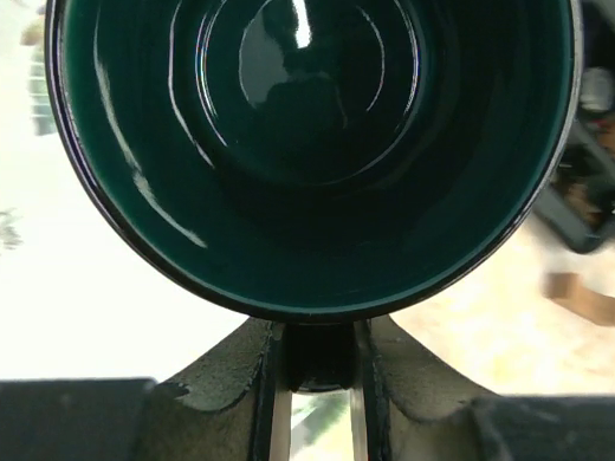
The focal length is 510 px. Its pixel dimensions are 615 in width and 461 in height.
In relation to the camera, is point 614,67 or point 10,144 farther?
point 614,67

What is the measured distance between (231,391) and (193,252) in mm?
36

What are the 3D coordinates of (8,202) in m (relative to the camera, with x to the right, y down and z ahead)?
(-0.167, -0.016, 0.289)

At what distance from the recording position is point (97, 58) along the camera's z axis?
0.311ft

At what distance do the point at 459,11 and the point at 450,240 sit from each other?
0.053 metres

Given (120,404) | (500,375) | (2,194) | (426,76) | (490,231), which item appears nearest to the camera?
(120,404)

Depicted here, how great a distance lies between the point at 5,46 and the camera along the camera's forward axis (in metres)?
0.298

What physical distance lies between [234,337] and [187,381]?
24mm

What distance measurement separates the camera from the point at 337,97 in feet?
0.445

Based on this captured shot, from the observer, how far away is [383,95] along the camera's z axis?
0.443 ft

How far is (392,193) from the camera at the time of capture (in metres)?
0.129

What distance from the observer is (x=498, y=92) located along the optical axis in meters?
0.108

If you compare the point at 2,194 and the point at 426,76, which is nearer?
the point at 426,76

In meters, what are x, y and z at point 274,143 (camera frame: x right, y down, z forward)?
(-0.009, -0.023, 0.137)

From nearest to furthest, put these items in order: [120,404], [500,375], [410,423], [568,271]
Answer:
[120,404] → [410,423] → [500,375] → [568,271]

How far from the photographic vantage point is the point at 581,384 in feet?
1.526

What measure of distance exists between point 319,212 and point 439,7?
0.186 ft

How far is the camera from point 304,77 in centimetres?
13.4

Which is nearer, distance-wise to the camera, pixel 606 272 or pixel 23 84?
pixel 23 84

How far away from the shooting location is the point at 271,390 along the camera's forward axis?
9.1cm

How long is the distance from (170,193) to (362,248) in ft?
0.143

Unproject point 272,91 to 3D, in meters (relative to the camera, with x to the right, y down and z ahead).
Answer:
(-0.009, -0.037, 0.135)

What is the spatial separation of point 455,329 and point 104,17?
1.231ft
